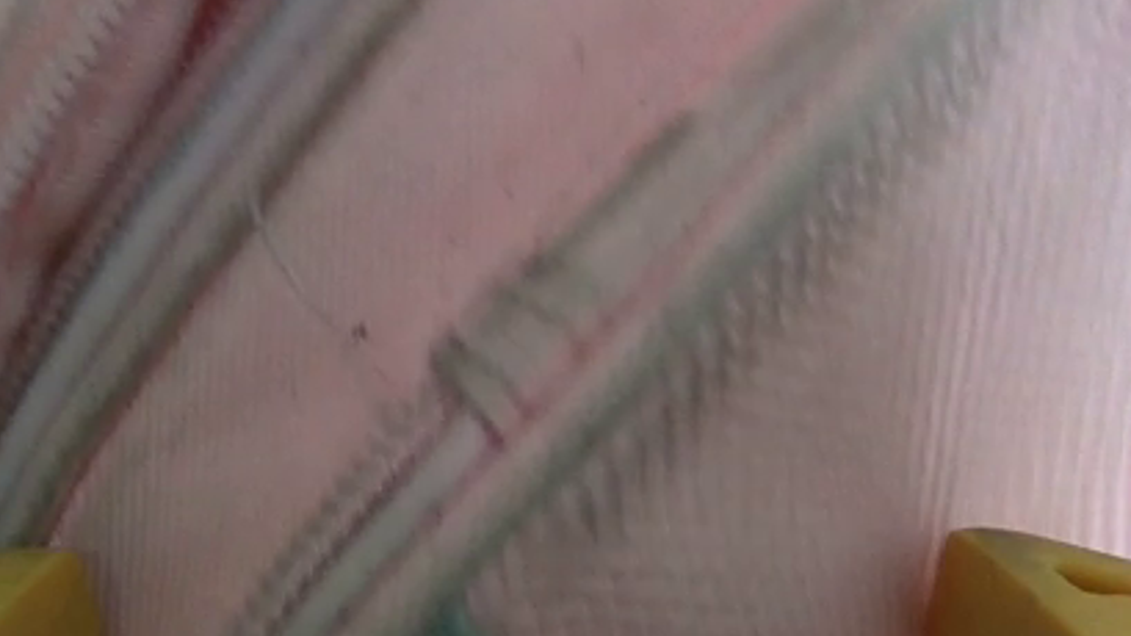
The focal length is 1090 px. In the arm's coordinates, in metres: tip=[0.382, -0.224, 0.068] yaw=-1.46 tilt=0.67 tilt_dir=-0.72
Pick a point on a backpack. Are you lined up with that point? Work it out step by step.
Backpack: at (512, 103)
Going straight down, the gripper lands at: (516, 601)
Gap right in the image ≈ 0.001 m
Gap up in the image ≈ 0.043 m
Image right, in the arm's axes = (cos(yaw), sin(yaw)) = (cos(-1.46), sin(-1.46)) = (0.111, -0.994)
Image up, in the arm's axes = (-sin(yaw), cos(yaw)) = (0.994, 0.111)
Move = gap right × image right + gap up × image up = 0.001 × (0.111, -0.994) + 0.043 × (0.994, 0.111) = (0.043, 0.004) m
New position = tip + move = (0.382, -0.224) + (0.043, 0.004) = (0.425, -0.220) m
Length of the move = √(0.043² + 0.004²) = 0.043 m
Lined up (within 0.02 m)? 0.043 ≥ 0.02, so no
